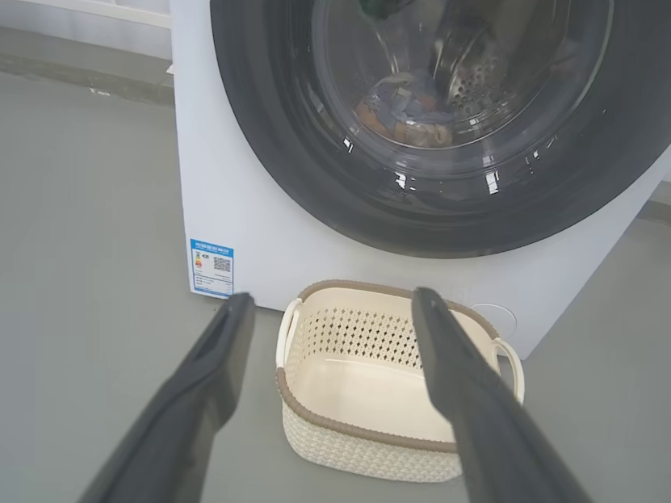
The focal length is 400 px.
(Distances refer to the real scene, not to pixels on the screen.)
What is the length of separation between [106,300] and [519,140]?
61.4 centimetres

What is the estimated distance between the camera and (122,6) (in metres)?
1.011

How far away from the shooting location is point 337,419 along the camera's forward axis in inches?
20.89

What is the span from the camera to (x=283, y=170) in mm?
445

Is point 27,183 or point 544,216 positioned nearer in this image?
point 544,216

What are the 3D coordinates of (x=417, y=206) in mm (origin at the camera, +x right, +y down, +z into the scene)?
(91, -50, 446)

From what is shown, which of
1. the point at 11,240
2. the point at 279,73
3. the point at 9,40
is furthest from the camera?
the point at 9,40

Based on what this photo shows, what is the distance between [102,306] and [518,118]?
620 mm

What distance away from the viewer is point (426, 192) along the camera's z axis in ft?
1.461

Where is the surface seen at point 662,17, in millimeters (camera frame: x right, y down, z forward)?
(272, -194, 304)

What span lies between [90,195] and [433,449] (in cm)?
78.3

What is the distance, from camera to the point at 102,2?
3.326 feet

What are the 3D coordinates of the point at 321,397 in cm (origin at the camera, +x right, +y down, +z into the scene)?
(-2.0, 20.0, 55.2)

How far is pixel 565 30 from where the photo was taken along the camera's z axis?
0.366 m

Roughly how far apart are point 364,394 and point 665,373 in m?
0.552

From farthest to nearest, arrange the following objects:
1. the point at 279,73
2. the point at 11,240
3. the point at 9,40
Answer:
the point at 9,40, the point at 11,240, the point at 279,73

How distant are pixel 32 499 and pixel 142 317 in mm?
247

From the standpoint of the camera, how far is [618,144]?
366 millimetres

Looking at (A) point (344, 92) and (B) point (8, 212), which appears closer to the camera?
(A) point (344, 92)

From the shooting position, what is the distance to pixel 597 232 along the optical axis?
48.2cm

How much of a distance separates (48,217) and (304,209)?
550 millimetres

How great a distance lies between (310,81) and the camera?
417 millimetres

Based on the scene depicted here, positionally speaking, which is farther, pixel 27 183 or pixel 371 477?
pixel 27 183
